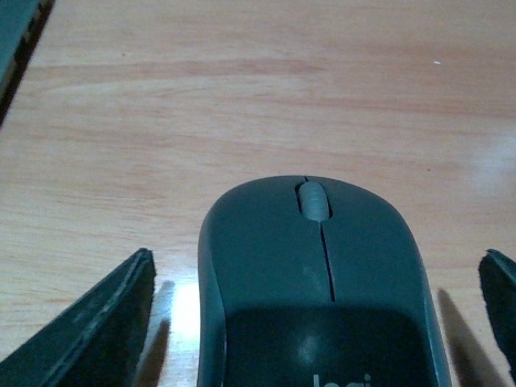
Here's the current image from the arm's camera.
Query: fingertips to the mouse, full move in tool frame pls
(Unit: mm) A rough figure will do.
Result: right by 1 millimeter, down by 3 millimeters, back by 15 millimeters
